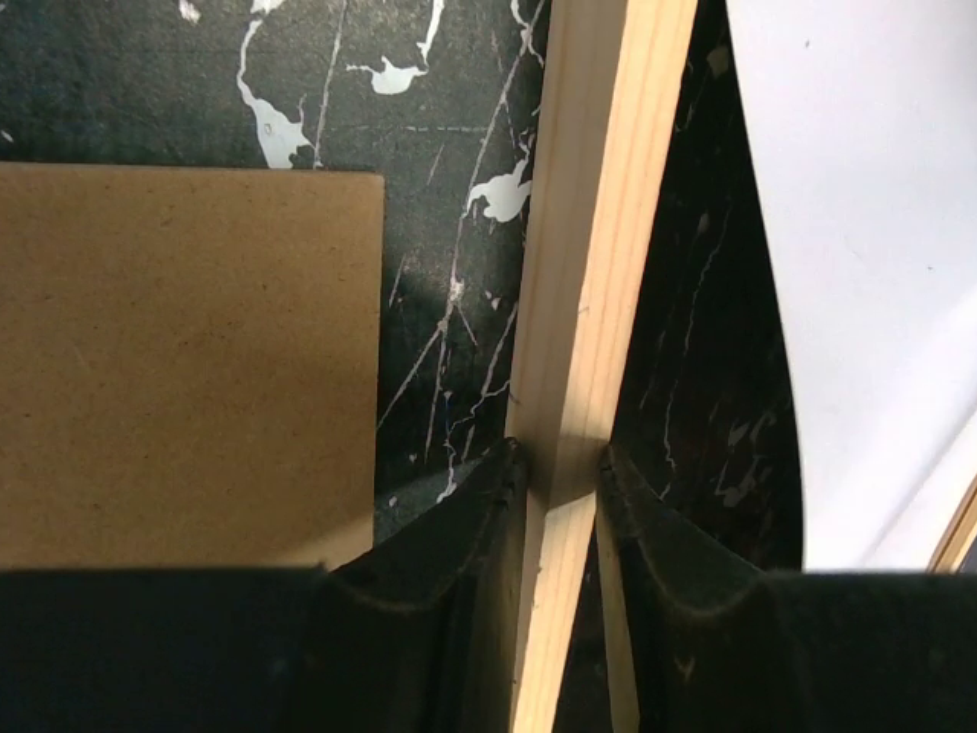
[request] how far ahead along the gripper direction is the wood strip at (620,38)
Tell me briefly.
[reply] 2.4 cm in the pointing direction.
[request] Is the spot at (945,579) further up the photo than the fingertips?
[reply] No.
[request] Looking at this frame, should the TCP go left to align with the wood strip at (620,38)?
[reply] no
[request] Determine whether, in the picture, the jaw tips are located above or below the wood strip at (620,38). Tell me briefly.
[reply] The jaw tips appear below the wood strip at (620,38) in the picture.
